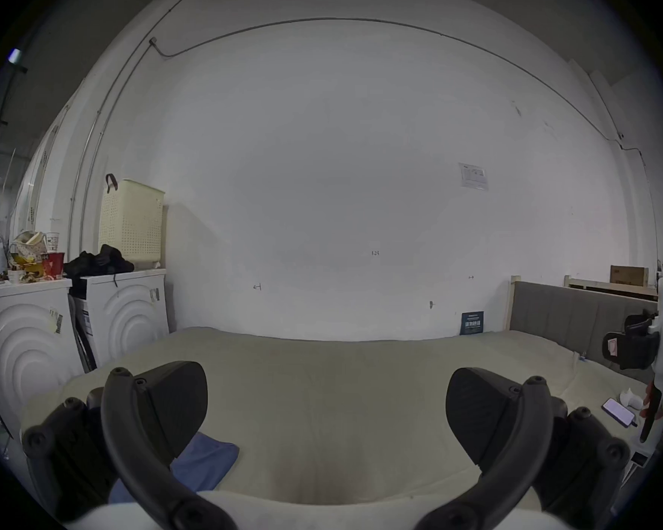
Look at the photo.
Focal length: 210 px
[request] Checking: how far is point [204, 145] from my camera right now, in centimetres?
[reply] 112.6 centimetres
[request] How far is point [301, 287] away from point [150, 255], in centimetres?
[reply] 95.3 centimetres
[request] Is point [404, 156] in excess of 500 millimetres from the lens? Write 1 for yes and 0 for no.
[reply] 1
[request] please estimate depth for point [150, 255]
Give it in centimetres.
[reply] 98.2 centimetres
